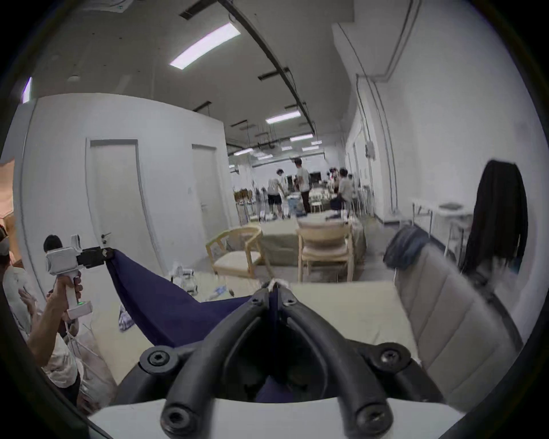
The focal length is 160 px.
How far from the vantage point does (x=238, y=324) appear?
69mm

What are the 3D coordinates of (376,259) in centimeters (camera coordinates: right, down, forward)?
(147.0, 56.3, 201.8)

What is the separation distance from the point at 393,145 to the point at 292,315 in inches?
107.10

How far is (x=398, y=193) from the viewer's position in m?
1.97

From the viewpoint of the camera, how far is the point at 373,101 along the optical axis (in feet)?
6.21

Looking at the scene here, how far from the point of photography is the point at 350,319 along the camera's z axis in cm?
65.4

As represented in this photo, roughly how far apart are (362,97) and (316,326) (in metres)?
3.54

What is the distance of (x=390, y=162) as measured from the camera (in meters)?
2.03

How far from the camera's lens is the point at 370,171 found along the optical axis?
9.012 ft

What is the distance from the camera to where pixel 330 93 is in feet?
9.41

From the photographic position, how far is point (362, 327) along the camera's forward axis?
1.910ft

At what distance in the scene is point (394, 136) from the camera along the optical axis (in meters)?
1.72

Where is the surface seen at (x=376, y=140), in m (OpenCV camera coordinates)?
(1.761, -1.377, 2.255)

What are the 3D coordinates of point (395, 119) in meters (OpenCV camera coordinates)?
(1.678, -1.403, 1.555)

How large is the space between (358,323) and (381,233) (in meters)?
2.65

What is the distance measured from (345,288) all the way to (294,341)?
101.5 centimetres

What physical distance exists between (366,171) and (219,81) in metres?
4.00
